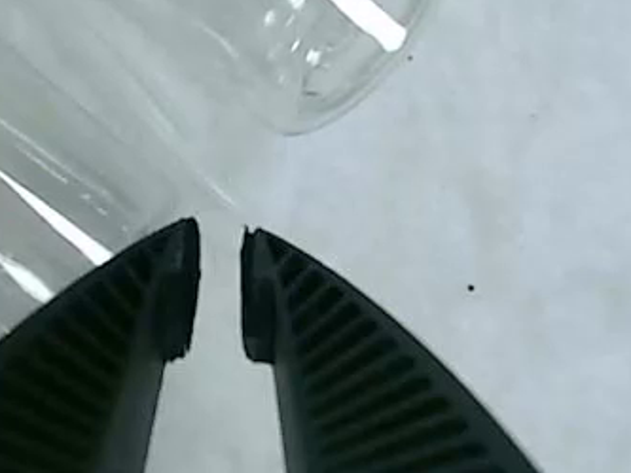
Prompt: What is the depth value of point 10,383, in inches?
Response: Roughly 3.9 inches from the viewpoint.

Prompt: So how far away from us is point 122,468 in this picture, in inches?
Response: 3.9 inches.

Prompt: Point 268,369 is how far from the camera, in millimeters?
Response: About 164 millimeters.

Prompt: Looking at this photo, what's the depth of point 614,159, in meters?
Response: That's 0.173 meters.

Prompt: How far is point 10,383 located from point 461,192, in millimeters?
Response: They're about 98 millimeters apart.

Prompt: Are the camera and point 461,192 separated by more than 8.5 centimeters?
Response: Yes.

